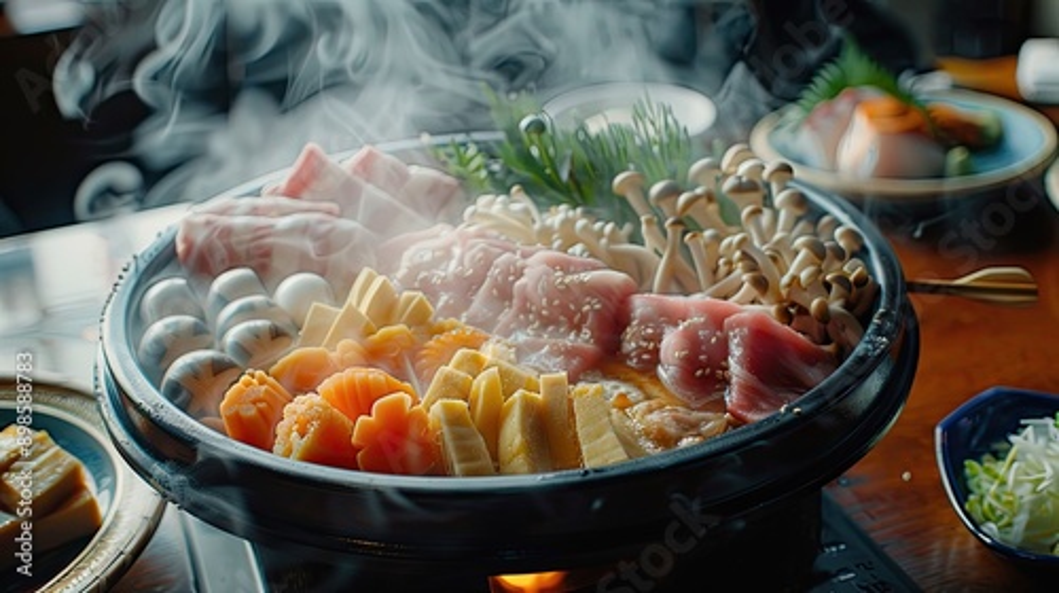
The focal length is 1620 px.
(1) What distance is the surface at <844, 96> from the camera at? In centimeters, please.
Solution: 95.8
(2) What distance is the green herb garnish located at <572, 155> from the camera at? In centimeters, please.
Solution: 76.9
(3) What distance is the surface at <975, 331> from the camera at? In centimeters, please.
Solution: 77.1
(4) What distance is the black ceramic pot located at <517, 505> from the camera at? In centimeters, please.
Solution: 52.6
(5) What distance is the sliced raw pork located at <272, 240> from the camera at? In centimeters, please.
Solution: 69.7
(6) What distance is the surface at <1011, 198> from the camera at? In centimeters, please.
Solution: 88.3
